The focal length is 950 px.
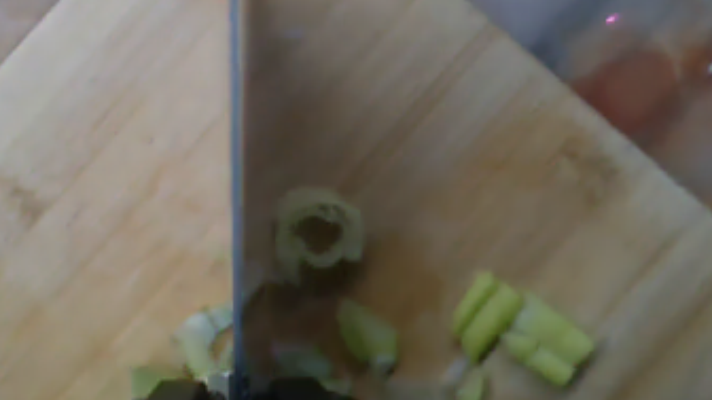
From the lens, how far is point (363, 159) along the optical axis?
0.28 metres

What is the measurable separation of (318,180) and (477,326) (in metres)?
0.06

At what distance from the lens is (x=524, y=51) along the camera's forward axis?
28.1 cm

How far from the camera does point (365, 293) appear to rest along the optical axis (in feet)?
0.92

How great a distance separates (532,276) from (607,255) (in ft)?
0.07

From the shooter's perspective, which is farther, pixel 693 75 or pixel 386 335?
pixel 693 75

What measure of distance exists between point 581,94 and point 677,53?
0.03 m

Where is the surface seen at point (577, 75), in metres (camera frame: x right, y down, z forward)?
(0.067, -0.038, 0.300)

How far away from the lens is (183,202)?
27.4cm

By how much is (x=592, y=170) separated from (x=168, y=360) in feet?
0.44

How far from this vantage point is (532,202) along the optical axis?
0.933 feet

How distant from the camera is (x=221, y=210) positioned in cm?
27.5

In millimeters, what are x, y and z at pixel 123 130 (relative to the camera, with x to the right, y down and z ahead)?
(-67, -20, 271)

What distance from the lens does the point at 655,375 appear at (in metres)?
0.29

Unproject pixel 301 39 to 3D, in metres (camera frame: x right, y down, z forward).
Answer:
(-0.015, -0.047, 0.274)

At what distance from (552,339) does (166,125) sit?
125mm

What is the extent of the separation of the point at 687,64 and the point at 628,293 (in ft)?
0.24

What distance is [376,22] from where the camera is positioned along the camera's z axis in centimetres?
27.6

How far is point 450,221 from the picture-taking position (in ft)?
0.93

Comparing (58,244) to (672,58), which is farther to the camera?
(672,58)

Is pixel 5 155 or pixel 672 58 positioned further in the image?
pixel 672 58
